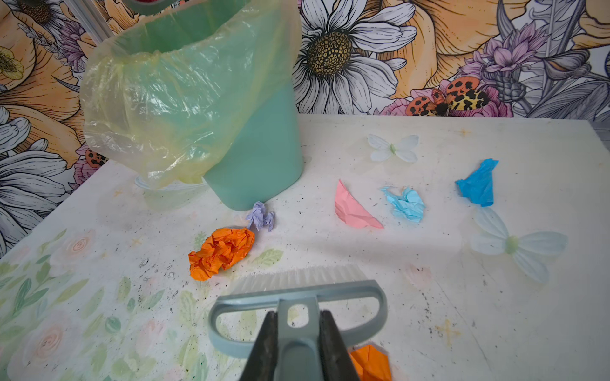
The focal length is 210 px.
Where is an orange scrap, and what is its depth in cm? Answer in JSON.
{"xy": [225, 248], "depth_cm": 36.0}
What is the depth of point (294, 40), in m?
0.269
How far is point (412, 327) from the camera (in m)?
0.264
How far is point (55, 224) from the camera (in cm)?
50.0
